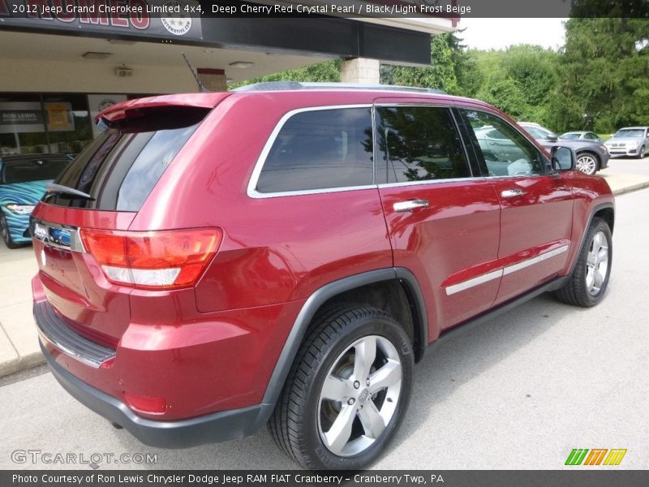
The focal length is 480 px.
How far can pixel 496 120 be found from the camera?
3434 millimetres

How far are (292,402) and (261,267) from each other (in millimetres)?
637

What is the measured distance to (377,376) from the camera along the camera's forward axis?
2410mm

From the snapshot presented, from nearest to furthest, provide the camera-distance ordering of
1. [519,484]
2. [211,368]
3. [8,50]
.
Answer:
[211,368] → [519,484] → [8,50]

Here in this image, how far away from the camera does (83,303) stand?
6.77ft

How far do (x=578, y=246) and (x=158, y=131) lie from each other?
138 inches

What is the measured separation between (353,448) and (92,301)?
1.42 metres

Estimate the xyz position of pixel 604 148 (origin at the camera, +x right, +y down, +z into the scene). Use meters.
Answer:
(8.88, -2.99, 15.05)

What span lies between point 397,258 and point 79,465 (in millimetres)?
2004

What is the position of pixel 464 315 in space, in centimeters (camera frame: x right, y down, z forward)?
(87, 45, 296)

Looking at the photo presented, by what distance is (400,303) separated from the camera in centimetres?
260

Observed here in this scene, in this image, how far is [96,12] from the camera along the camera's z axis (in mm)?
6645

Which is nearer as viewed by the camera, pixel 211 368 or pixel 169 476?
pixel 211 368

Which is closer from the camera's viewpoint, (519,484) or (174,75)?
(519,484)

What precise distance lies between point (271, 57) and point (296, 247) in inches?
387

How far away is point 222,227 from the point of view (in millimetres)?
1827

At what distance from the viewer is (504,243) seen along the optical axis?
316cm

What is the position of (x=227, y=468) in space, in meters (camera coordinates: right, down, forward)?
(-0.50, 1.17, 2.46)

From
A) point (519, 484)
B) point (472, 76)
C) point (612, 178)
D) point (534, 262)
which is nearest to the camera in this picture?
point (519, 484)

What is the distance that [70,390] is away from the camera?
2.21m

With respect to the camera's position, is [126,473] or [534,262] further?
[534,262]

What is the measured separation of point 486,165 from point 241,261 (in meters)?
2.02

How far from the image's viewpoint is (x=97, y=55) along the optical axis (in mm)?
9922
